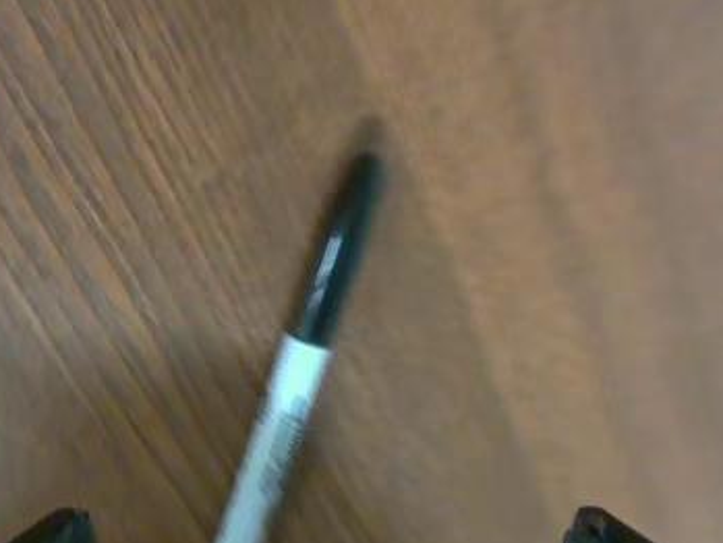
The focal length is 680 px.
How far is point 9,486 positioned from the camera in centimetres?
16.7

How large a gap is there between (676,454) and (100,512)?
0.663 ft

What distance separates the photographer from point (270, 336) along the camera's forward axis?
18.6cm

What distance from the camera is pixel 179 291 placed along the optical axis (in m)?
0.17

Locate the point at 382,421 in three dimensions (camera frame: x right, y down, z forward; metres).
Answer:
(0.006, 0.046, 0.203)

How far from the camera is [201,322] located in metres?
0.18

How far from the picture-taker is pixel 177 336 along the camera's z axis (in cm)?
17.6

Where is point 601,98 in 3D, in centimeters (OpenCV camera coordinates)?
(7.3, -5.3, 21.0)

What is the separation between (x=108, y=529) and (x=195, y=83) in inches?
4.75

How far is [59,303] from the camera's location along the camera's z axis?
0.16 meters

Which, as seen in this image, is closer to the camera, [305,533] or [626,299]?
[305,533]

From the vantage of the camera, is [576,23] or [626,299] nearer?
[576,23]

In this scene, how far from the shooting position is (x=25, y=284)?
0.527 feet

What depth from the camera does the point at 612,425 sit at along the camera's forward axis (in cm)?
23.7

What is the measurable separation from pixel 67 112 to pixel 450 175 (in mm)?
103

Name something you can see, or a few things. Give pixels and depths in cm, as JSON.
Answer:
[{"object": "black-and-white marker", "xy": [295, 376], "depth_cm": 18.4}]

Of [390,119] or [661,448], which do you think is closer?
[390,119]

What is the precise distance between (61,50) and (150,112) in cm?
2.4
